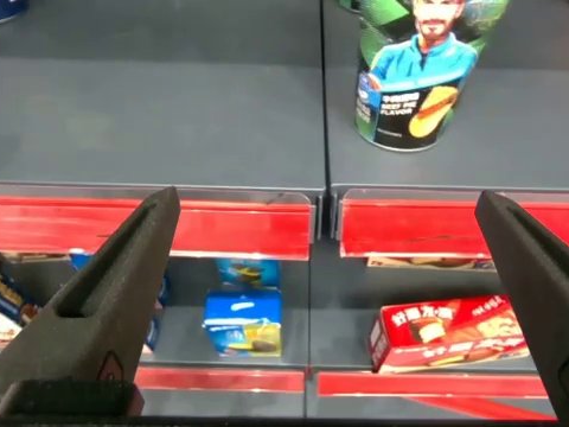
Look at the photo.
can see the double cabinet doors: 0
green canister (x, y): (423, 71)
